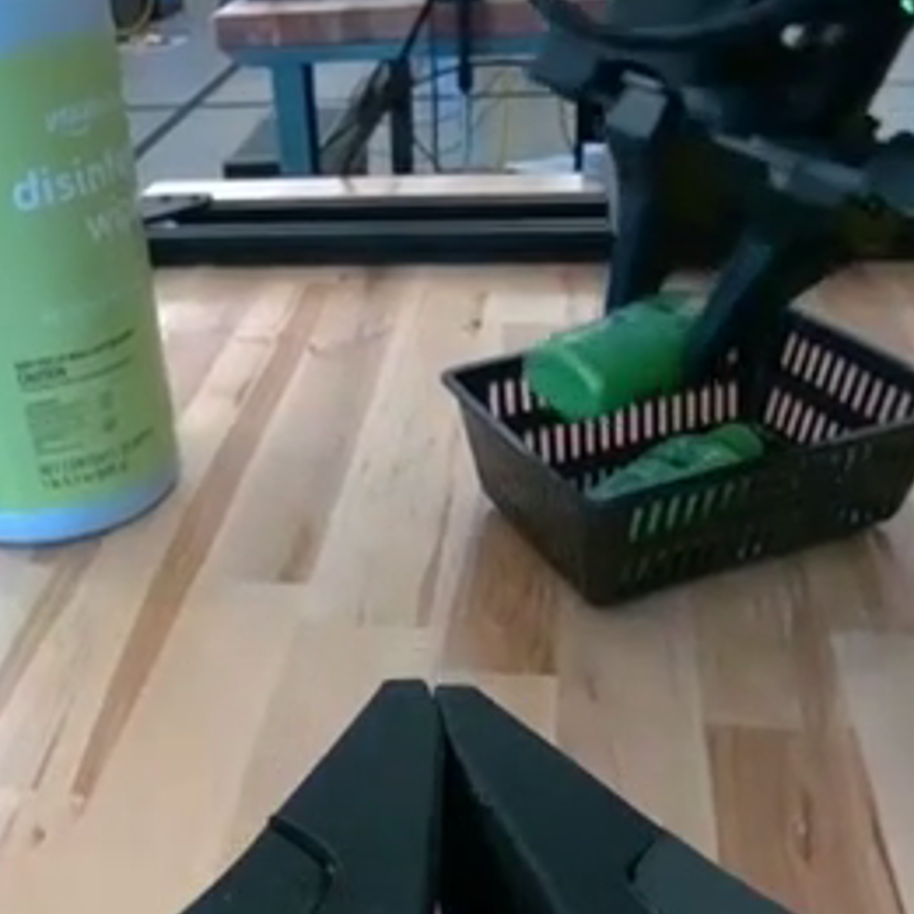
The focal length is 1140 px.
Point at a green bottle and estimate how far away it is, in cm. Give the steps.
Pixel: (600, 362)
Edge pixels: (534, 389), (685, 334)
Size in the image = sqrt((685 - 534)**2 + (389 - 334)**2) = 161 px
Physical size ~ 5.7 cm
Depth = focal length * physical size / size in the image = 1140 * 5.7 / 161 = 40.4 cm
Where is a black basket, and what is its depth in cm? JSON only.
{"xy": [726, 516], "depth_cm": 38.7}
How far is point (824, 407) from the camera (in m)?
0.448
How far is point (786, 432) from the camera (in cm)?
47.1
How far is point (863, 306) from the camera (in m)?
0.593
